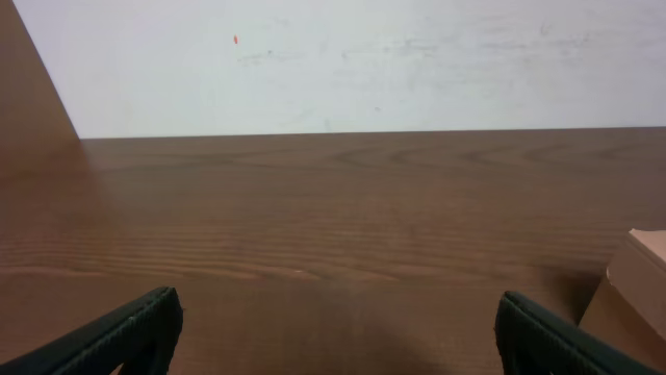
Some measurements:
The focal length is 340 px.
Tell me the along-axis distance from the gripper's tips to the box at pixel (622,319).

92 mm.

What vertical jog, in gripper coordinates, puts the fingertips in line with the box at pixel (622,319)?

104 mm down.

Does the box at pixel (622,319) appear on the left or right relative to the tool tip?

Right.

